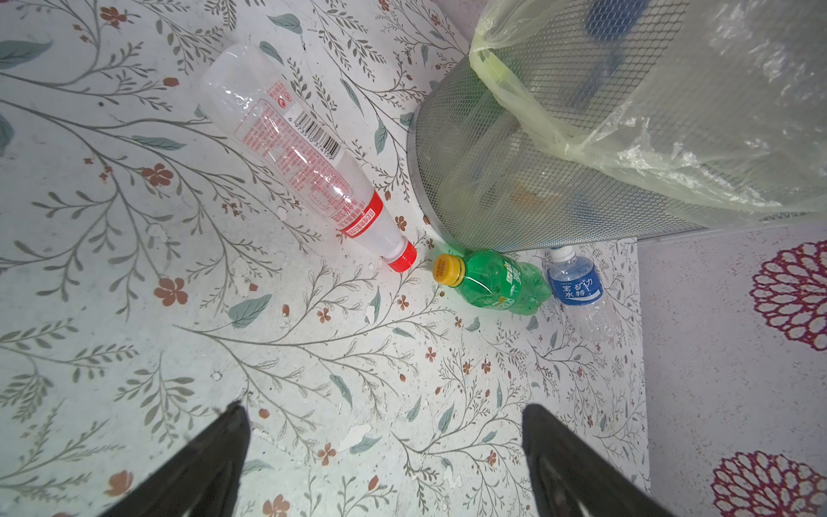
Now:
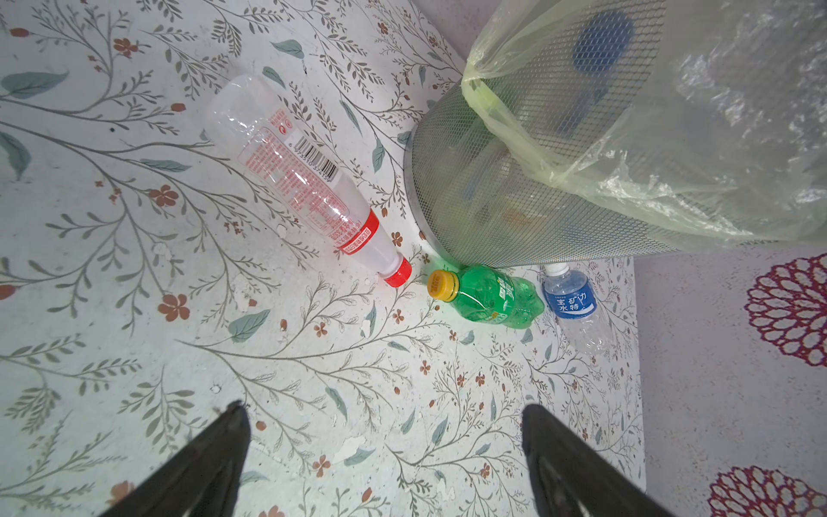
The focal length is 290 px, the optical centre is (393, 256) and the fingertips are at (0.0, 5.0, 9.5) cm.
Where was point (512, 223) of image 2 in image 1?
[521, 204]
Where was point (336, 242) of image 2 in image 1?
[339, 224]
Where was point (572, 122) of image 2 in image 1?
[584, 97]
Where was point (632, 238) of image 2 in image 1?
[649, 215]
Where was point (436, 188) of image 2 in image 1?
[441, 170]
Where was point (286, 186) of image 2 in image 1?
[286, 164]
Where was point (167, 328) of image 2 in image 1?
[164, 313]
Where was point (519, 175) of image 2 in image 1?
[530, 151]
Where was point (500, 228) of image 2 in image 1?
[508, 210]
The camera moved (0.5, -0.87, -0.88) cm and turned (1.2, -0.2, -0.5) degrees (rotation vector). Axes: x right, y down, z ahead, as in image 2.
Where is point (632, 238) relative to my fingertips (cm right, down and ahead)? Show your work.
In image 1: (649, 215)
Lens distortion: small
Corrected for the turn = (649, 215) rotated by (-1.2, 0.2, 0.5) degrees = (650, 223)
Parallax in x = 650 - 632 = 18 px
Pixels from centre = 650 - 393 = 257 px
Depth = (focal length × move right - pixels from centre × move ahead) / parallax = (290 × 0.5 - 257 × (-0.88)) / 18 = (145 - (-226.16)) / 18 = 371.16 / 18 = 20.6 cm
Right of the camera = (x - centre x) × depth / focal length = (632 - 393) × 20.6 / 290 = 17.0 cm
Down from the camera = (y - centre y) × depth / focal length = (238 - 256) × 20.6 / 290 = -1.3 cm
From the fingertips = (right, down, depth) - fingertips = (17.0, -1.3, 20.6) - (0.0, 5.0, 9.5) = (17.0, -6.3, 11.1) cm
If I closed now, would that point be between the fingertips? no
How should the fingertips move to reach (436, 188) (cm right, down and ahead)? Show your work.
In image 1: (441, 170)
Lens distortion: small
Corrected for the turn = (441, 170) rotated by (-1.2, 0.2, 0.5) degrees = (442, 177)
Parallax in y = 177 - 188 = -11 px
Pixels from centre = 177 - 256 = -79 px
Depth = (focal length × move down - pixels from centre × move ahead) / parallax = (290 × (-0.87) - (-79) × (-0.88)) / (-11) = (-252.3 - 69.52) / (-11) = -321.82 / (-11) = 29.3 cm
Right of the camera ≈ 4.3 cm
Down from the camera ≈ -6.4 cm
From the fingertips = (right, down, depth) - fingertips = (4.3, -6.4, 29.3) - (0.0, 5.0, 9.5) = (4.3, -11.4, 19.8) cm
If I closed now, would that point be between the fingertips? no
